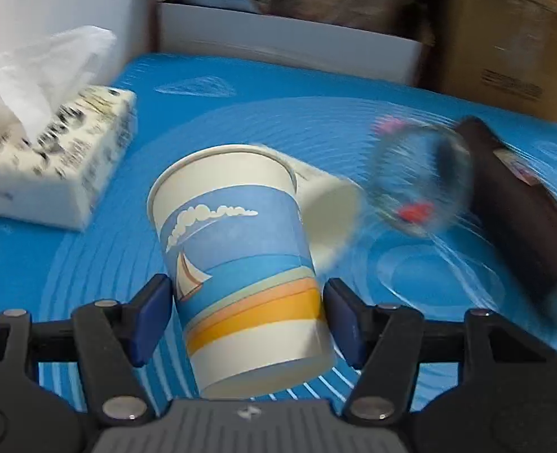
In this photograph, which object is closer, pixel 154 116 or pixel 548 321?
pixel 548 321

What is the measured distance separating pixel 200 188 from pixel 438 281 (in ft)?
0.704

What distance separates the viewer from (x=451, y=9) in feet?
1.827

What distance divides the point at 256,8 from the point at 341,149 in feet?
0.803

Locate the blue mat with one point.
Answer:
[445,381]

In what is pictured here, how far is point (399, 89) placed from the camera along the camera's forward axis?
21.12 inches

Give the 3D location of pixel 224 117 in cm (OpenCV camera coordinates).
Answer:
(-5.6, -11.3, 42.4)

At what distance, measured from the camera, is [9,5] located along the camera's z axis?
9.84 inches

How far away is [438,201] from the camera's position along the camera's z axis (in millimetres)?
326

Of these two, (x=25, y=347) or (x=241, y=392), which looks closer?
(x=25, y=347)

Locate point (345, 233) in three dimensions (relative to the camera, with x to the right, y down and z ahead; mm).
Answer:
(46, 5, 291)

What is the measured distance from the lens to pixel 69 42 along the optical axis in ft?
0.884

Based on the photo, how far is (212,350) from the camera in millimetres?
128

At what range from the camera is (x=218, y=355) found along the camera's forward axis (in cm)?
12.7

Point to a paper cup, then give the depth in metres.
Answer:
(238, 262), 0.133 metres

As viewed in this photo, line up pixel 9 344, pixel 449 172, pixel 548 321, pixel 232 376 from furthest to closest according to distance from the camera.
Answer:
pixel 449 172, pixel 548 321, pixel 232 376, pixel 9 344

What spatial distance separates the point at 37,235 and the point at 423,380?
279 millimetres

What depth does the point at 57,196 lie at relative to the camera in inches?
10.16

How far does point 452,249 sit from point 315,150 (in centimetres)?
16.1

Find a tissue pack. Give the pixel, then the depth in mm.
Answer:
(57, 167), 250 mm
